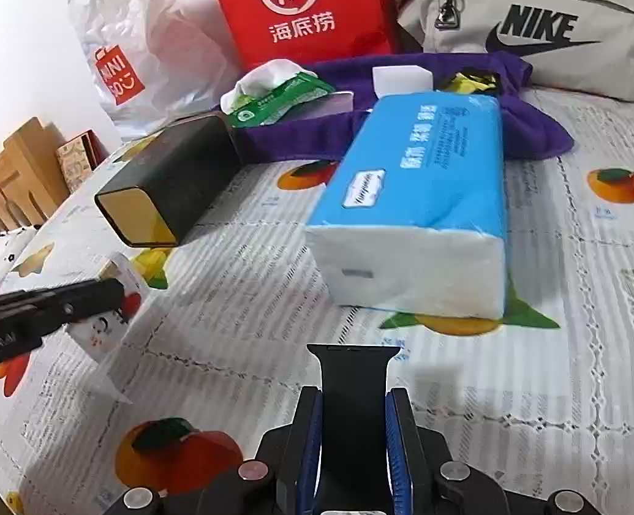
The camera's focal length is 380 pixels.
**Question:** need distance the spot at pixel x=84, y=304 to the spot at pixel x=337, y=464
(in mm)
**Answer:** 157 millimeters

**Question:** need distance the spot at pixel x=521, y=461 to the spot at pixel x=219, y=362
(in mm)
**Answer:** 156 millimeters

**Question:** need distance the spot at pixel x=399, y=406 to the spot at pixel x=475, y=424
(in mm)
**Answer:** 55 millimeters

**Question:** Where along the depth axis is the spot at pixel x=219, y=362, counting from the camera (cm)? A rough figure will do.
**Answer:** 19 centimeters

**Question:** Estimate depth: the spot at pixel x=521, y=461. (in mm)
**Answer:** 114 millimeters

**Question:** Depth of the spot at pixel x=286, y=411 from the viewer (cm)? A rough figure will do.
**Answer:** 16 centimeters

